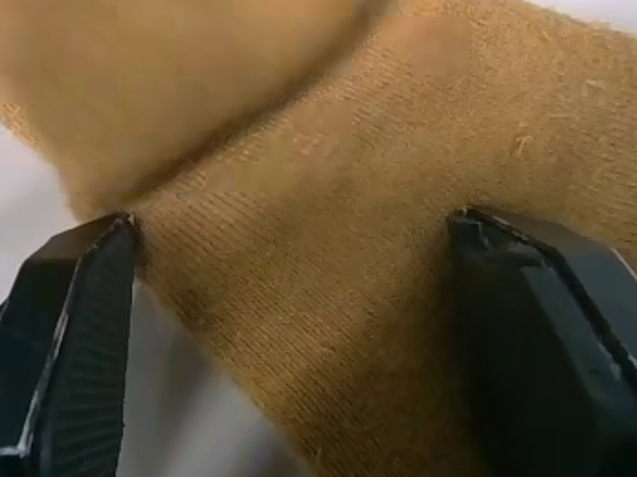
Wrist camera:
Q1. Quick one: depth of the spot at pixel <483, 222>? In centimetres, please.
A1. 9.3

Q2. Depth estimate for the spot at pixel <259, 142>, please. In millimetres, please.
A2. 101

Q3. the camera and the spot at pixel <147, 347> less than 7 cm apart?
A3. no

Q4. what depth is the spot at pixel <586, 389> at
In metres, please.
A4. 0.067

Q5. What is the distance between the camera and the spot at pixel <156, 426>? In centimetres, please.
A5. 9.4

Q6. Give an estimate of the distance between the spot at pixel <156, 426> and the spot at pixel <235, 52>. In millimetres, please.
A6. 52

